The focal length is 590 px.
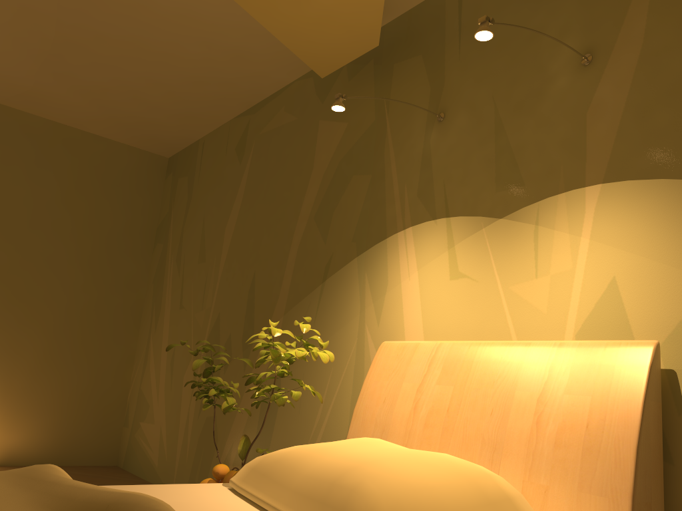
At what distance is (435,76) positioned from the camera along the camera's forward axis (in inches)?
96.1

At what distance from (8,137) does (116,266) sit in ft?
3.78

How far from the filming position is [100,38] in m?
3.16

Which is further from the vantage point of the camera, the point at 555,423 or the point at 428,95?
the point at 428,95

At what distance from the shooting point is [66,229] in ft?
14.0

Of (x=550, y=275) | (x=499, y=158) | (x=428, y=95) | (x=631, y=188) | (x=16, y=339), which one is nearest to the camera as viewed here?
(x=631, y=188)

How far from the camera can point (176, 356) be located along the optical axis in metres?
3.88

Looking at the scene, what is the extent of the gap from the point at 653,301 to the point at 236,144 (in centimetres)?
287

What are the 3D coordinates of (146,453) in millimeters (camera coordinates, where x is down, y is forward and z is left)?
(1319, 3931, 1296)

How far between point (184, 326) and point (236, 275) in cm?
68

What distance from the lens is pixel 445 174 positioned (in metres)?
2.27

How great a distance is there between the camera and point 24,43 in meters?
3.28

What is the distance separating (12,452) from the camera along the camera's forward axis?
3903 mm

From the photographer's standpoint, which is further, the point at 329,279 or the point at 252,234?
the point at 252,234

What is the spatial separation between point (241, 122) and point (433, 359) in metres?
2.43

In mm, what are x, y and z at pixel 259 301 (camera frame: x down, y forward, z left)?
(249, 3183, 440)

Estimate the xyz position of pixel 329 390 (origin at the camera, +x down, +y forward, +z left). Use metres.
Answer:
(0.58, 2.55, 0.05)

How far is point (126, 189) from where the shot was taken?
4.58 meters

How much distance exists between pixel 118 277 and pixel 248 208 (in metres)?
1.55

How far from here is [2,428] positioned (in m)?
3.89

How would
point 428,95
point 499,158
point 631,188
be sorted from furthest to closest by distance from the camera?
point 428,95 → point 499,158 → point 631,188

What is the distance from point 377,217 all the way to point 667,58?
1226 mm

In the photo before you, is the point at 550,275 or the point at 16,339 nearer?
the point at 550,275
